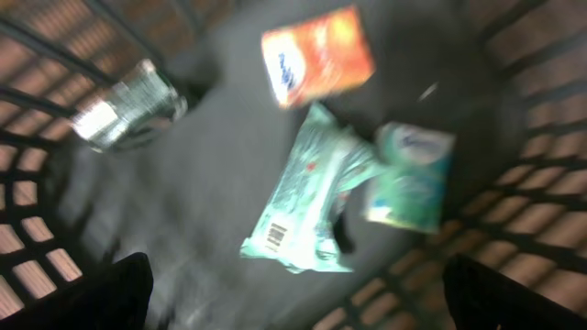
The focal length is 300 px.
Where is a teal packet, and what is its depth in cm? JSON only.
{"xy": [333, 163], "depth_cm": 21.1}
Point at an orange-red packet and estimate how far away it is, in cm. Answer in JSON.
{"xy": [316, 54], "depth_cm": 21.8}
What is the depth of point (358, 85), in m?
0.25
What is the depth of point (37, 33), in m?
0.14
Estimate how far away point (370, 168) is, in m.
0.22
